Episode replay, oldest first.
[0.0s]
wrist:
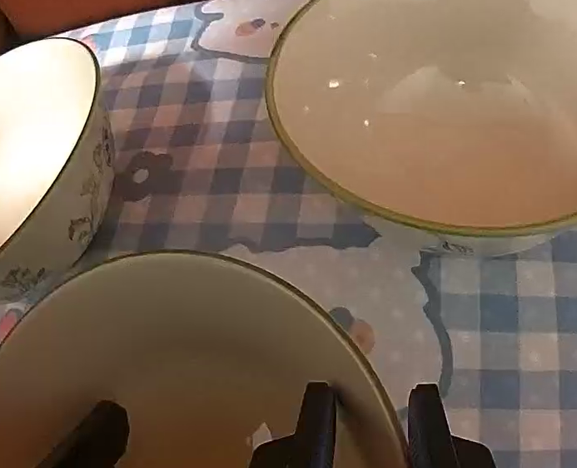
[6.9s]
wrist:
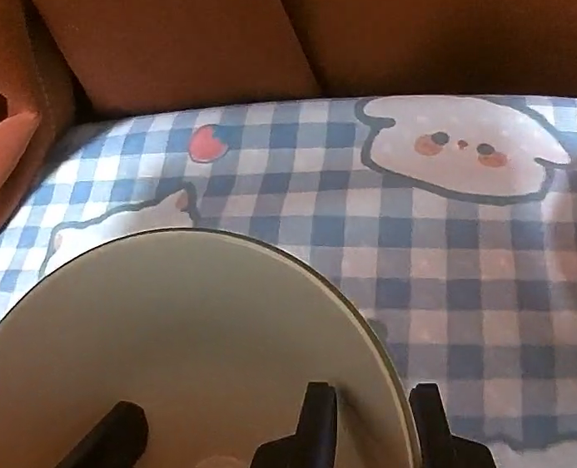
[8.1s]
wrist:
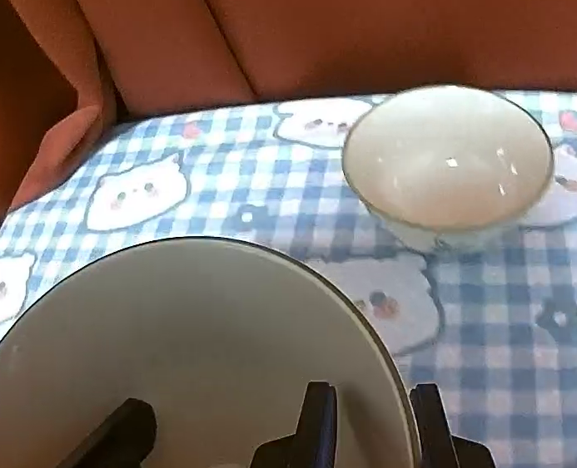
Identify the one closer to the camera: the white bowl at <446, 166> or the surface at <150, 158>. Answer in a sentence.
Comparing how far the white bowl at <446, 166> and the surface at <150, 158> are from the camera, the nearer is the white bowl at <446, 166>.
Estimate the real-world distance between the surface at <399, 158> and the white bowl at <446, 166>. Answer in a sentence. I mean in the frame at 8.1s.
Going straight from the surface at <399, 158> to the white bowl at <446, 166> covers 3.3 cm.
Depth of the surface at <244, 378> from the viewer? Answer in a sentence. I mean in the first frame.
From where the picture was taken, the surface at <244, 378> is about 13.5 cm away.
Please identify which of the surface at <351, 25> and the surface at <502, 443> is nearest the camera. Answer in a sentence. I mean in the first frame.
Checking the surface at <351, 25> against the surface at <502, 443>, the one with less depth is the surface at <502, 443>.
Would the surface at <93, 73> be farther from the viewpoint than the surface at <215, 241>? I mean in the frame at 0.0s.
No.
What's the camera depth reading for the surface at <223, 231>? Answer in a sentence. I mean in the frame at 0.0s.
Measured from the camera, the surface at <223, 231> is 21.9 cm away.
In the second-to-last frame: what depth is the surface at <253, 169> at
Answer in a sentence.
The estimated depth of the surface at <253, 169> from the camera is 25.8 cm.
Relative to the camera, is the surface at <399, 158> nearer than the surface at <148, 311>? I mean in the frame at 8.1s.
No.
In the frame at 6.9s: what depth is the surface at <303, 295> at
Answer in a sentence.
The picture puts the surface at <303, 295> at a depth of 11.6 cm.
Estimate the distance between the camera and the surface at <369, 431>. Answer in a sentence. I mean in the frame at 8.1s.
The surface at <369, 431> is at a depth of 10.1 cm.
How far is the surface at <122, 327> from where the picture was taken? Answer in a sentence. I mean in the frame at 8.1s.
The distance between the lens and the surface at <122, 327> is 14.3 cm.
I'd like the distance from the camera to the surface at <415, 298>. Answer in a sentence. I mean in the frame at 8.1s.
The camera sees the surface at <415, 298> at a depth of 31.3 cm.
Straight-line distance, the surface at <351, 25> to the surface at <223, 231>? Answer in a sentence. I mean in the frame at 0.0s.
distance from the surface at <351, 25> to the surface at <223, 231> is roughly 10.0 cm
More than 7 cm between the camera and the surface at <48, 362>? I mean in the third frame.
Yes.
